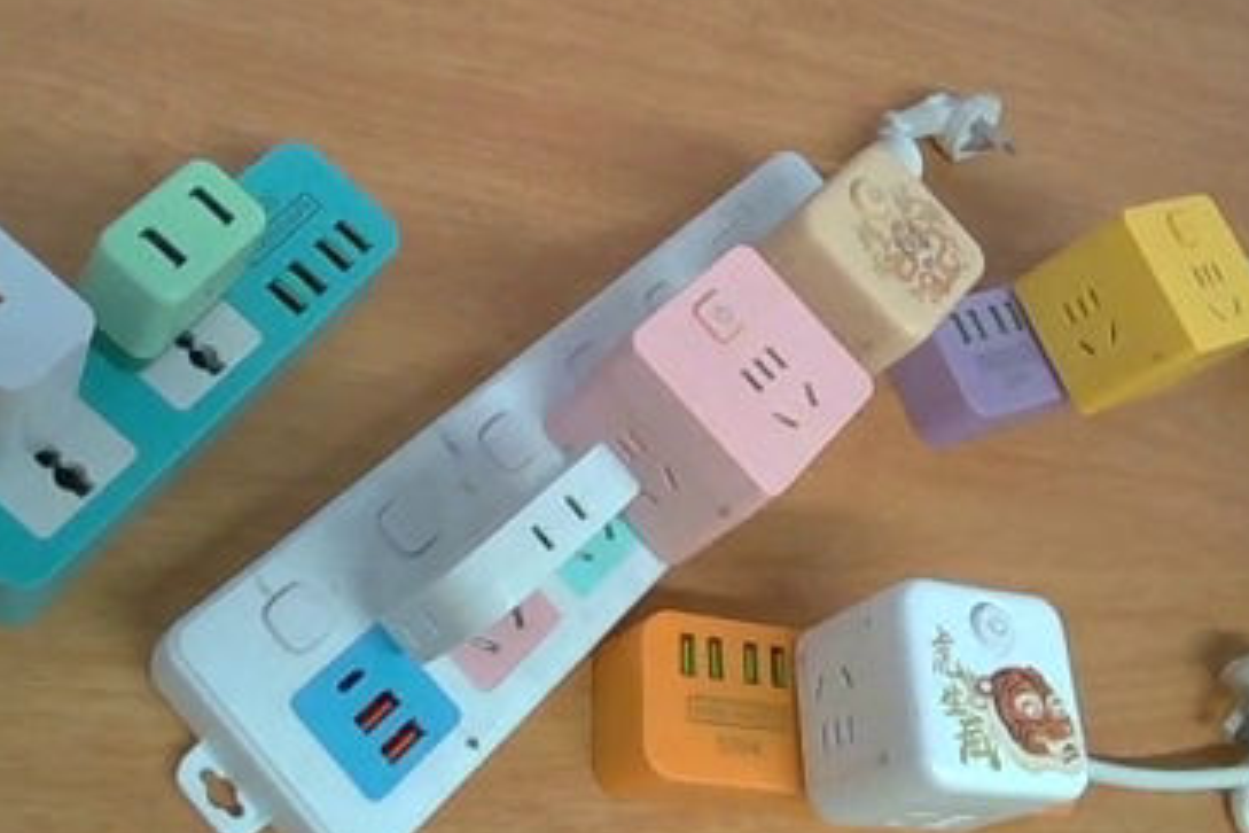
With 12 o'clock as straight ahead, which is closer to the direction of the yellow cube at (1157,294) for a viewer in front of the camera looking back at it: 9 o'clock or 3 o'clock?
9 o'clock.
Panning which way, right or left, would carry the yellow cube at (1157,294) out of view before it ever reaches the centre?
Left.
